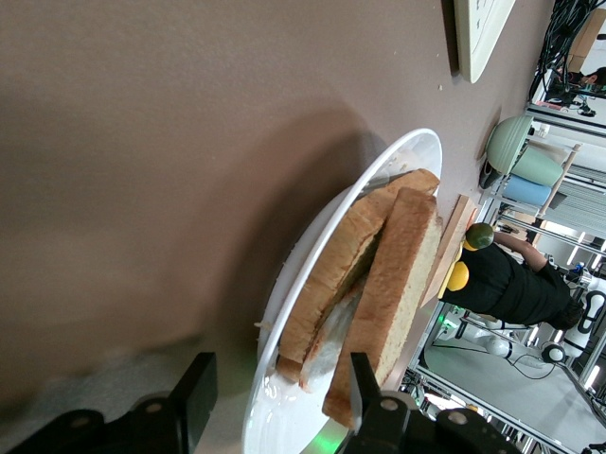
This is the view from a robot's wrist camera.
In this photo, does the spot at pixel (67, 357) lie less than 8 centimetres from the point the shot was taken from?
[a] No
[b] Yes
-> a
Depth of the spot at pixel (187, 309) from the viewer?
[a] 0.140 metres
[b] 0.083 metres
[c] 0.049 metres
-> a
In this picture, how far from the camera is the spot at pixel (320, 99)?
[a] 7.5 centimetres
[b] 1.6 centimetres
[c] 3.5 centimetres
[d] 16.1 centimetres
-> d
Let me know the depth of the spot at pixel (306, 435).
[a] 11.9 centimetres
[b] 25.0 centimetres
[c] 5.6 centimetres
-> b
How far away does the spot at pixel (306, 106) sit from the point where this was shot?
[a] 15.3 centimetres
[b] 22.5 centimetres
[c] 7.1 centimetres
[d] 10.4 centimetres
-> a
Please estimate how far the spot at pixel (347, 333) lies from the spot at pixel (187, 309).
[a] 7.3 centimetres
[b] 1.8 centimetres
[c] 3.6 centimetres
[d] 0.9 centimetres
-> a
